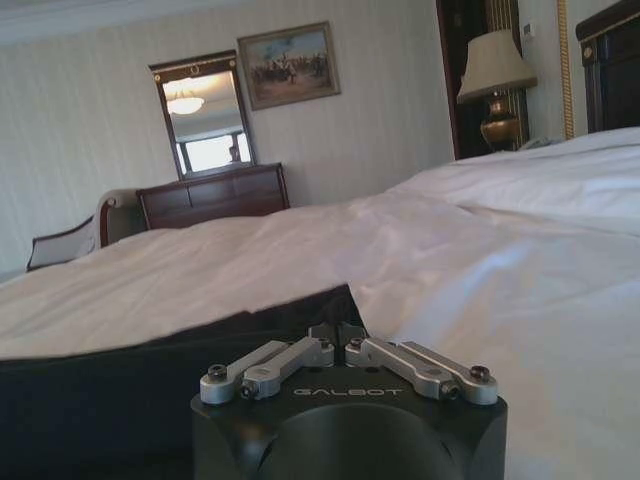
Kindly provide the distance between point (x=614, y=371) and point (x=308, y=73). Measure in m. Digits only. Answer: 3.6
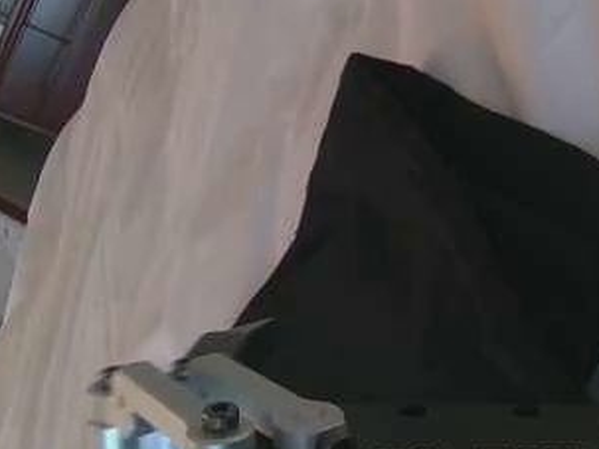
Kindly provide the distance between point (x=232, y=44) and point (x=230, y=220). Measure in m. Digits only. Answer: 0.2
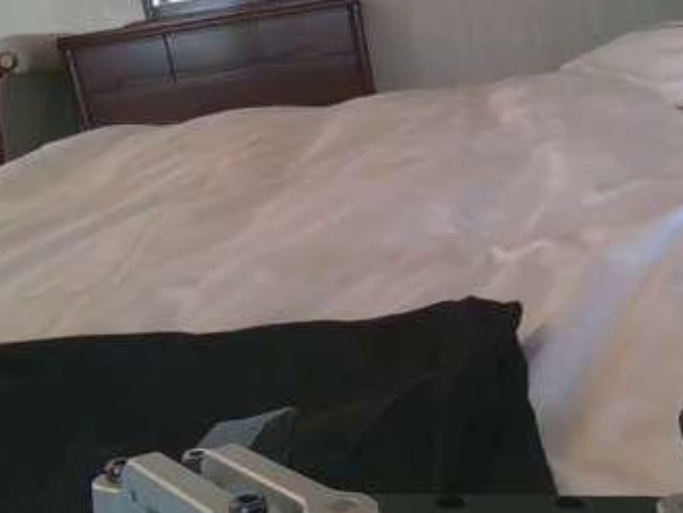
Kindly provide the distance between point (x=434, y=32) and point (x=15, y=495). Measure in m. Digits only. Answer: 3.5
